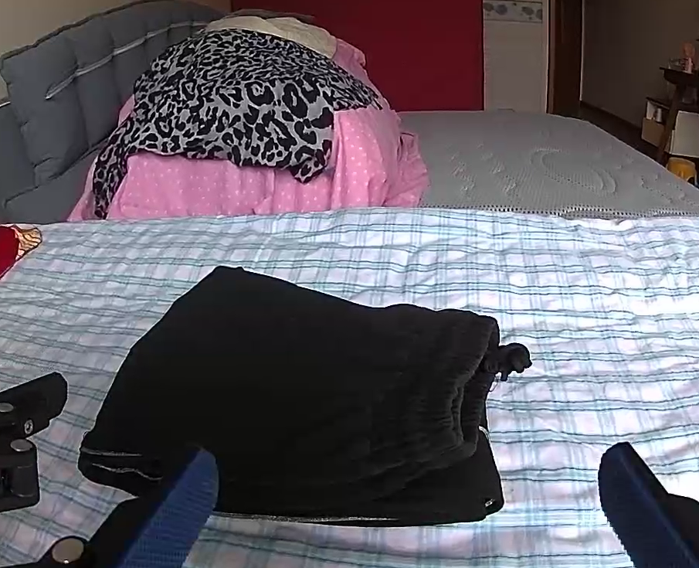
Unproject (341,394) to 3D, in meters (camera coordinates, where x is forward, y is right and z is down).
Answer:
(0.281, -0.006, 0.066)

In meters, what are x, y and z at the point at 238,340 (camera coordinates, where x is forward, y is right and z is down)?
(0.342, -0.082, 0.040)

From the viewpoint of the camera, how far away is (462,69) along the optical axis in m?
3.032

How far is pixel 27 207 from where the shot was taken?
1.076 meters

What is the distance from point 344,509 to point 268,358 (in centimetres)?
11.5

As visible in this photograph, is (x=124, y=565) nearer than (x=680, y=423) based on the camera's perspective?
Yes

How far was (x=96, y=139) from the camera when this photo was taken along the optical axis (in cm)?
139.1

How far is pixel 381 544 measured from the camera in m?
0.249

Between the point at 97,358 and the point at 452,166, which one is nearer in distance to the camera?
the point at 97,358

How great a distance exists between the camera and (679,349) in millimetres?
362

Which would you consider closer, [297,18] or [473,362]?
[473,362]

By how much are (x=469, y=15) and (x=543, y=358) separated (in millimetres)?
3207

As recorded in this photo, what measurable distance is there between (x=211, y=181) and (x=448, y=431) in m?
0.881

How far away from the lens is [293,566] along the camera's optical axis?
0.237m

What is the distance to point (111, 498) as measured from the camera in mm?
286

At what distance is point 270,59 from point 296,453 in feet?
3.672

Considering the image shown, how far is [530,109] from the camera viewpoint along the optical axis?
3.427 metres

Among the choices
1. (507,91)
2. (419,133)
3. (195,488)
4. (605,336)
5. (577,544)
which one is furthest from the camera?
(507,91)

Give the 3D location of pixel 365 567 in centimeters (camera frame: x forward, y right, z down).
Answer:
(23.5, 0.6, 16.0)

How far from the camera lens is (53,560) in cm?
6.2

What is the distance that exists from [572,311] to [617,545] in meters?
0.263

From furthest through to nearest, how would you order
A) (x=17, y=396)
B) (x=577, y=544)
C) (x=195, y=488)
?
(x=577, y=544), (x=17, y=396), (x=195, y=488)

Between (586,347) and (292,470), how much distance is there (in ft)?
0.948
